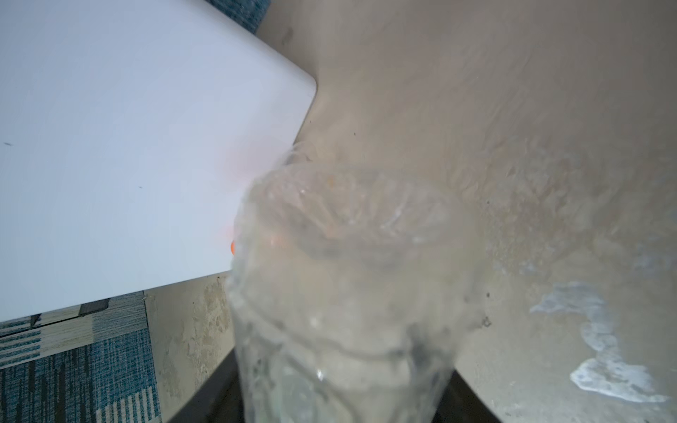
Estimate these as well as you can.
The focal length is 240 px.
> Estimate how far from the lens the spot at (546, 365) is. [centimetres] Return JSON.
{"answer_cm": 14.1}
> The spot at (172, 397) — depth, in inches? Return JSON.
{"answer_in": 20.2}
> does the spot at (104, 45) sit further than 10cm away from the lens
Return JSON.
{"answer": true}
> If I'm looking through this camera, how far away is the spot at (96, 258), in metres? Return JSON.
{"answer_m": 0.207}
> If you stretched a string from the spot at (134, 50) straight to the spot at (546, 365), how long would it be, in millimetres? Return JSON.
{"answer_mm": 309}
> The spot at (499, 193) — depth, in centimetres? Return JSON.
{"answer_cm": 15.7}
